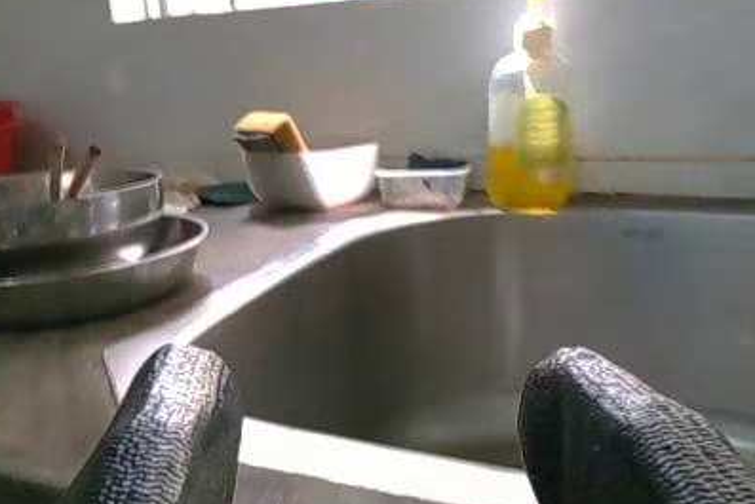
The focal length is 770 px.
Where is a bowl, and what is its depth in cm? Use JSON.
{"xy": [320, 179], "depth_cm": 67.7}
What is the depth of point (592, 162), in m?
0.68
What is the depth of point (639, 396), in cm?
8.2
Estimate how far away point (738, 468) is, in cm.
6.9
